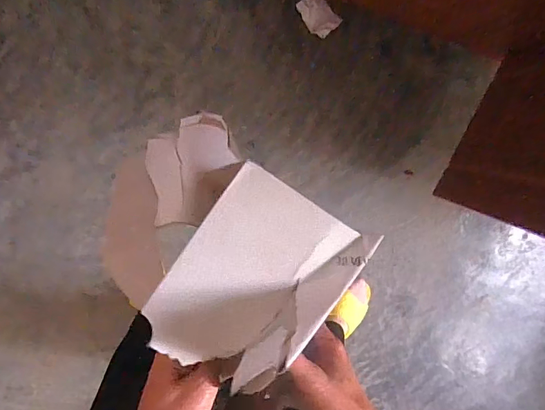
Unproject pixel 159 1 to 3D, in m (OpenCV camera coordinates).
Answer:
(-0.239, -0.433, 0.873)

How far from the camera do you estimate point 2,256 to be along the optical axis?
95.9 cm

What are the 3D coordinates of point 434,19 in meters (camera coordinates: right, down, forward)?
(0.352, -0.403, 0.892)

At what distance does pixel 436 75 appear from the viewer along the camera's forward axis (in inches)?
36.07

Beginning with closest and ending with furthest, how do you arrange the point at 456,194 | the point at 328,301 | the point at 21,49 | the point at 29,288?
the point at 328,301 → the point at 456,194 → the point at 21,49 → the point at 29,288

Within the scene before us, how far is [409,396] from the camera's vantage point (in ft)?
3.448

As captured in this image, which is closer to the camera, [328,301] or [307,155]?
[328,301]

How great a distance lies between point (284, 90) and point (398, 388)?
2.583 feet

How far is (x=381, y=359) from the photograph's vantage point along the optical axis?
104.1 cm

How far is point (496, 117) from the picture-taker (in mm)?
733

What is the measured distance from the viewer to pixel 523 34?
841mm

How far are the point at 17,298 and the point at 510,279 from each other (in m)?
1.188

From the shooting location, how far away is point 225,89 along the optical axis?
3.045ft

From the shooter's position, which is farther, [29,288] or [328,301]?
[29,288]

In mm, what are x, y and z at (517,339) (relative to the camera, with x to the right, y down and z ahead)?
(618, 338, 1046)

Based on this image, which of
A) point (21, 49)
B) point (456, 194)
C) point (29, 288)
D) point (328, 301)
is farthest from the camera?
point (29, 288)

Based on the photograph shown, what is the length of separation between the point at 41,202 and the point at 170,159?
2.335 feet

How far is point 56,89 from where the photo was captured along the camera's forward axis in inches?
35.02

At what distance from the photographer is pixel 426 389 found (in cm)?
105.5

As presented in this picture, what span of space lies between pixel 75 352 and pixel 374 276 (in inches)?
29.31

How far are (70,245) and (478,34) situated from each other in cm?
101.4

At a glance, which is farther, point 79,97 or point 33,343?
point 33,343

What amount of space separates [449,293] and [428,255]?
0.117 meters
